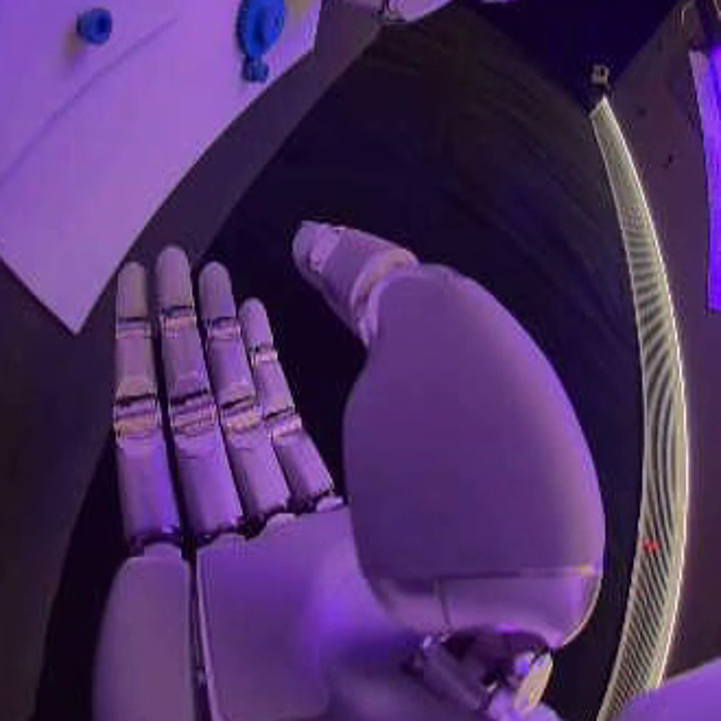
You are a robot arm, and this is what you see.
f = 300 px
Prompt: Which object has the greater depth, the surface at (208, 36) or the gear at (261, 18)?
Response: the gear at (261, 18)

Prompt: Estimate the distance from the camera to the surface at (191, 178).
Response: approximately 225 mm

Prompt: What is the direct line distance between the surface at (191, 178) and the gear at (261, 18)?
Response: approximately 132 mm

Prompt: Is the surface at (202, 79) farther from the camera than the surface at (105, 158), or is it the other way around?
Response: the surface at (202, 79)

